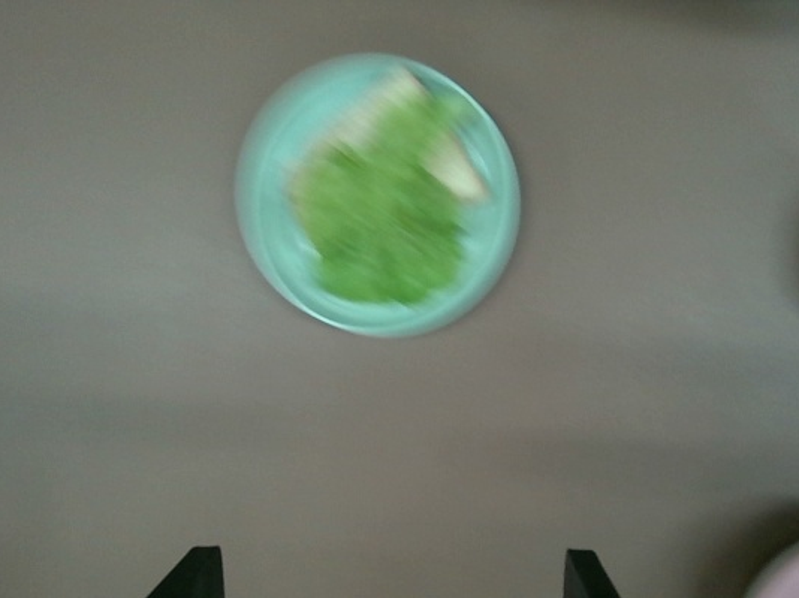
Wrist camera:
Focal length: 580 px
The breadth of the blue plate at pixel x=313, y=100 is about 21.9cm.
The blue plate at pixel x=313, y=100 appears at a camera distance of 43.9cm.
